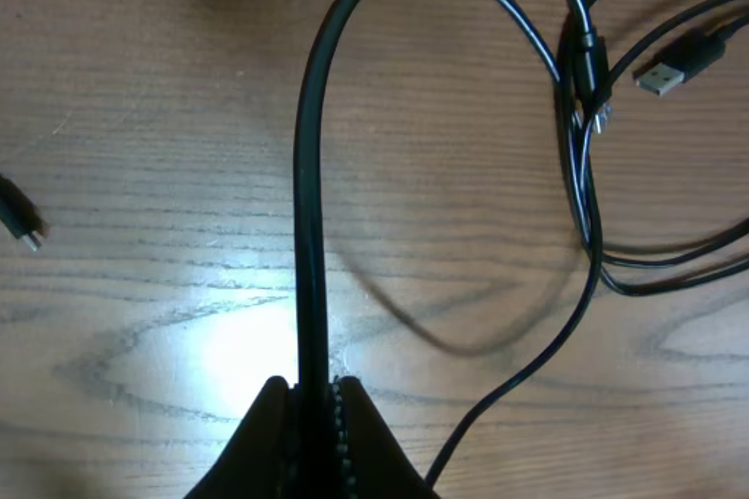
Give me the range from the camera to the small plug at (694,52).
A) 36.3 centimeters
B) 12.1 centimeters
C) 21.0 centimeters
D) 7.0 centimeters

C)

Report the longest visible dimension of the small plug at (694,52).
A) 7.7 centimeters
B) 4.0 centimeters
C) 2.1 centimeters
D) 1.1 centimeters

B)

